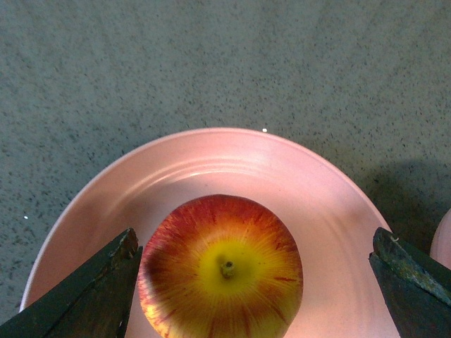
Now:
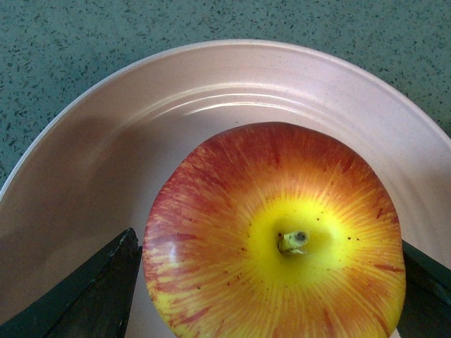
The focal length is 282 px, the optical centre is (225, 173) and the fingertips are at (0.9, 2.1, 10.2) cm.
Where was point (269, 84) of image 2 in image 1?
[228, 156]
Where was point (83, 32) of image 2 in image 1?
[90, 127]
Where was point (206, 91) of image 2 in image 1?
[182, 165]
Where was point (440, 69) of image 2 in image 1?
[360, 128]
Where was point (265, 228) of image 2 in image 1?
[210, 261]
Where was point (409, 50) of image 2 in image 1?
[336, 116]
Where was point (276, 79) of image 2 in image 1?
[232, 152]
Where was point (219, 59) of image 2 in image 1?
[188, 143]
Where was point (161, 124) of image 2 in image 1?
[151, 191]
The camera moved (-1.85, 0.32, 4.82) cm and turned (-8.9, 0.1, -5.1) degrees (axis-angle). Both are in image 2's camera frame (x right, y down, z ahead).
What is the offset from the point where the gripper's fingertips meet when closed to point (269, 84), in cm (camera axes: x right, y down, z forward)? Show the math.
Same point in image 1: (228, 156)
Lens distortion: small
Corrected for the turn = (228, 156) rotated by (8.9, -0.1, 5.1) degrees = (231, 112)
Disparity in x = 231 - 269 = -38 px
Pixels from centre = 231 - 225 = 6 px
Depth = (focal length * move right - pixels from centre * move ahead) / disparity = (282 * (-1.85) - 6 * 4.82) / (-38) = (-521.7 - 28.92) / (-38) = -550.62 / (-38) = 14.5 cm
Right of the camera = (x - centre x) * depth / focal length = (269 - 225) * 14.5 / 282 = 2.3 cm
Down from the camera = (y - centre y) * depth / focal length = (84 - 173) * 14.5 / 282 = -4.6 cm
Offset = (right, down, depth) - fingertips = (2.3, -4.6, 14.5) - (0.9, 2.1, 10.2) = (1.4, -6.7, 4.3) cm
Would closing now pinch that exact spot? no
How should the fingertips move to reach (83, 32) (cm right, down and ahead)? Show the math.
Same point in image 1: (90, 127)
Lens distortion: small
Corrected for the turn = (90, 127) rotated by (8.9, -0.1, 5.1) degrees = (91, 68)
Disparity in y = 68 - 32 = 36 px
Pixels from centre = 68 - 173 = -105 px
Depth = (focal length * move down - pixels from centre * move ahead) / disparity = (282 * 0.32 - (-105) * 4.82) / 36 = (90.24 - (-506.1)) / 36 = 596.34 / 36 = 16.6 cm
Right of the camera = (x - centre x) * depth / focal length = (83 - 225) * 16.6 / 282 = -8.4 cm
Down from the camera = (y - centre y) * depth / focal length = (32 - 173) * 16.6 / 282 = -8.3 cm
Offset = (right, down, depth) - fingertips = (-8.4, -8.3, 16.6) - (0.9, 2.1, 10.2) = (-9.3, -10.4, 6.4) cm
Would closing now pinch that exact spot? no
